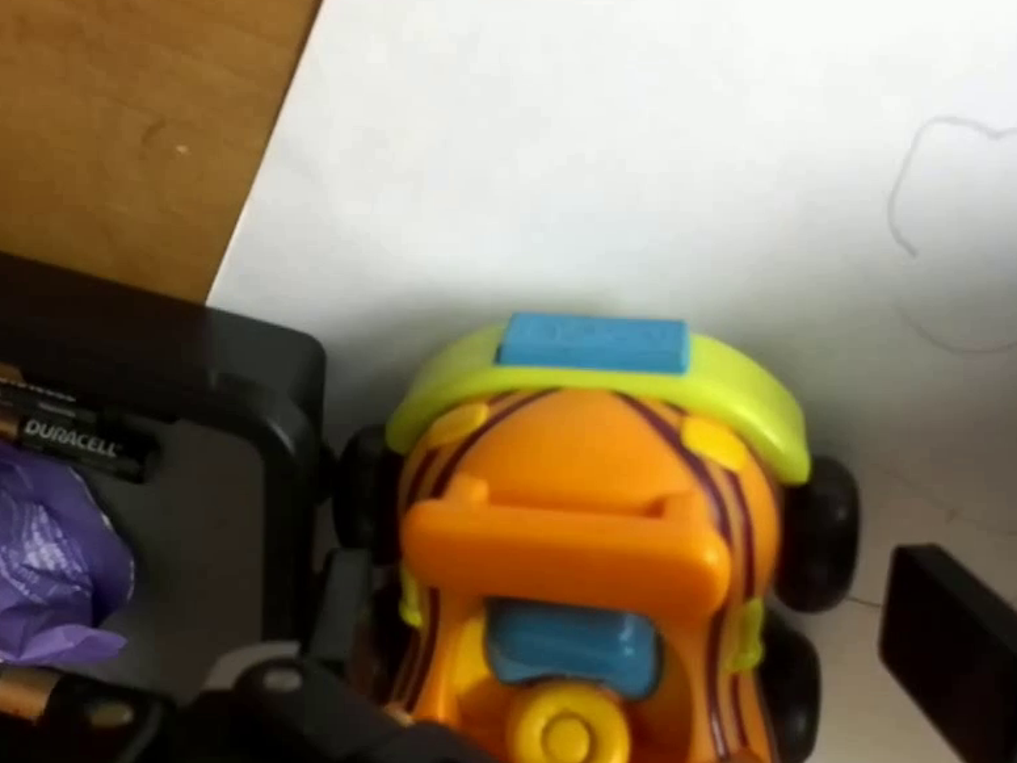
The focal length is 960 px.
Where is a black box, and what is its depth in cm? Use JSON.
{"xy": [198, 545], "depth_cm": 23.7}
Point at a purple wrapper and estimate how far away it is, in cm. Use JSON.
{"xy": [29, 545], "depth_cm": 22.0}
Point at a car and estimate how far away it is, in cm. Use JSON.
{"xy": [587, 494], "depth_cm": 14.5}
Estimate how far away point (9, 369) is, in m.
0.21
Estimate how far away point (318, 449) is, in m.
0.18
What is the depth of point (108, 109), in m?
0.18
